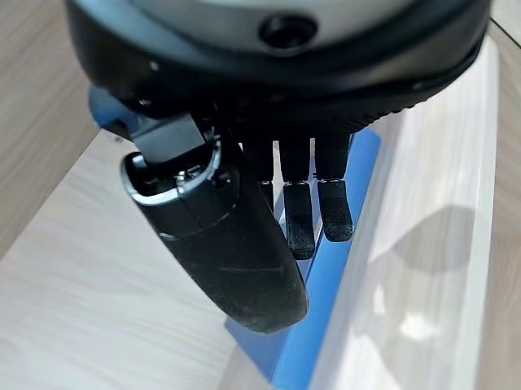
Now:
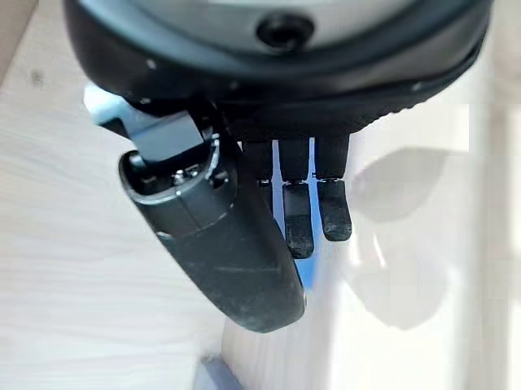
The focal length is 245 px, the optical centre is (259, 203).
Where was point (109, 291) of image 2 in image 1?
[133, 347]
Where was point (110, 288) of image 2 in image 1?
[134, 344]
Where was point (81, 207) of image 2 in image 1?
[127, 262]
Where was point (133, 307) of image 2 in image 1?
[151, 368]
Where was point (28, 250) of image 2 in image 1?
[76, 296]
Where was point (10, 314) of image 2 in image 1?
[46, 354]
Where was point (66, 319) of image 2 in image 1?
[90, 369]
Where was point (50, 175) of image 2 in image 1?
[109, 232]
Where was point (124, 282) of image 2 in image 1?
[147, 340]
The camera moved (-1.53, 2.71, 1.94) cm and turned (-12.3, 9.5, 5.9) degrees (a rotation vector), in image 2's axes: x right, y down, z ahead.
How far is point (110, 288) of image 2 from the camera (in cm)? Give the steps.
Match in image 1: (134, 344)
Lens distortion: small
Corrected for the turn = (134, 344) rotated by (12.3, -9.5, -5.9) degrees = (107, 304)
Shift in y = 304 − 288 = 16 px
Pixels from centre = 304 − 203 = 101 px
Depth = (focal length × move down − pixels from centre × move ahead) / shift = (245 × 2.71 − 101 × 1.94) / 16 = (663.95 − 195.94) / 16 = 468.01 / 16 = 29.3 cm
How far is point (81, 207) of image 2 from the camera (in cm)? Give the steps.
Match in image 1: (127, 262)
Lens distortion: small
Corrected for the turn = (127, 262) rotated by (12.3, -9.5, -5.9) degrees = (80, 228)
Shift in y = 228 − 207 = 21 px
Pixels from centre = 228 − 203 = 25 px
Depth = (focal length × move down − pixels from centre × move ahead) / shift = (245 × 2.71 − 25 × 1.94) / 21 = (663.95 − 48.5) / 21 = 615.45 / 21 = 29.3 cm
